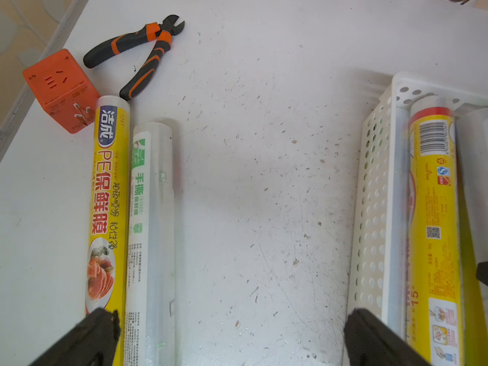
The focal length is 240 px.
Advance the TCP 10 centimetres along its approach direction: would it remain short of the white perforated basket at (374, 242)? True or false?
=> true
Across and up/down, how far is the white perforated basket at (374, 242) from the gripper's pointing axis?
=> 14.7 centimetres right; 7.6 centimetres down
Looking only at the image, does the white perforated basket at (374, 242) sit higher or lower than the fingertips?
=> higher
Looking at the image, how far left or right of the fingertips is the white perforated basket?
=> 14.7 centimetres right
